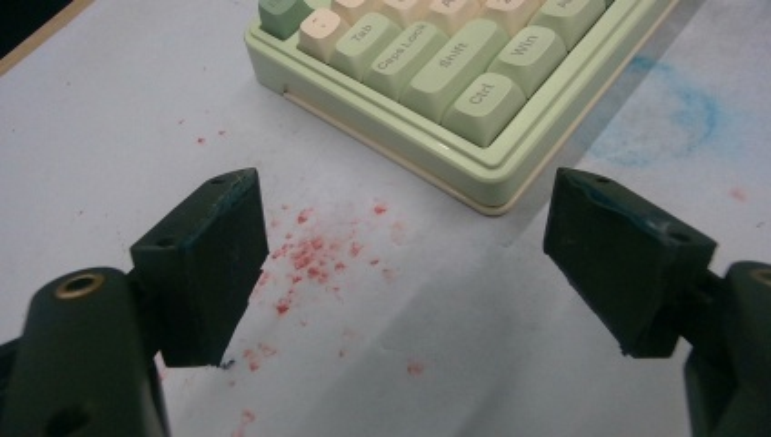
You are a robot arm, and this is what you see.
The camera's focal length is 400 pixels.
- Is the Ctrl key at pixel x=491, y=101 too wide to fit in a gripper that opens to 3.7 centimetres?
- no
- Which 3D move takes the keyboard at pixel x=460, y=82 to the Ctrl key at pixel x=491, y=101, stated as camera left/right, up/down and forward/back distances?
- 0.8 centimetres to the right; 0.9 centimetres down; 0.9 centimetres back
